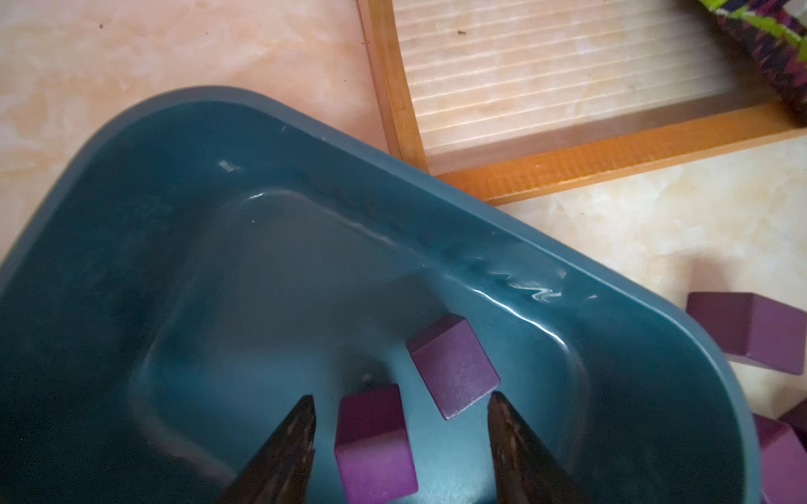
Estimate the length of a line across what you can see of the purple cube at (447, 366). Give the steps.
True size ~ 2.9 cm
Opposite edges: (423, 380), (482, 348)
Apparent size = sqrt((482 - 423)**2 + (380 - 348)**2) = 67 px
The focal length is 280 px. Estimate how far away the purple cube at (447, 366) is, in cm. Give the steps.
Depth = focal length * true size / apparent size = 280 * 2.9 / 67 = 12.1 cm
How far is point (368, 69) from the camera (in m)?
0.17
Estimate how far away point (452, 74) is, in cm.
17.2
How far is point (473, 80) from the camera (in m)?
0.17
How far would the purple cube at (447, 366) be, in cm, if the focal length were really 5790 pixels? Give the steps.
Depth = focal length * true size / apparent size = 5790 * 2.9 / 67 = 250.6 cm
